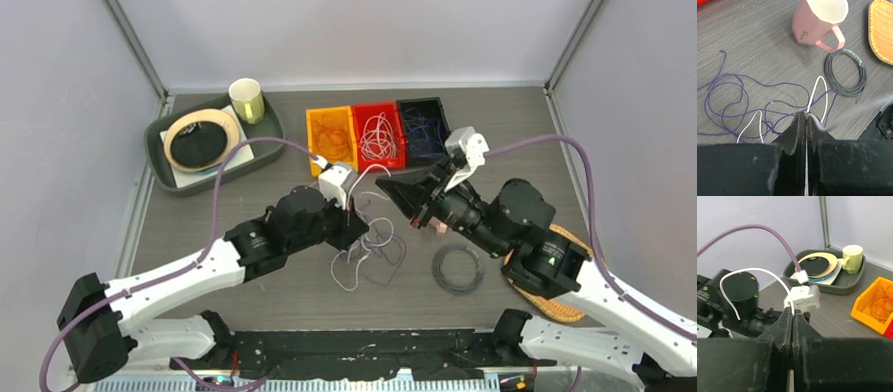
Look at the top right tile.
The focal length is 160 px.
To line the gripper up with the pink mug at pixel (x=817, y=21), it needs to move 1.8 centimeters to the right.
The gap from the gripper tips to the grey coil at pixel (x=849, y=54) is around 30.6 centimeters.
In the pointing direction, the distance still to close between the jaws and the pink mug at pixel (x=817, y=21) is 18.6 centimeters.
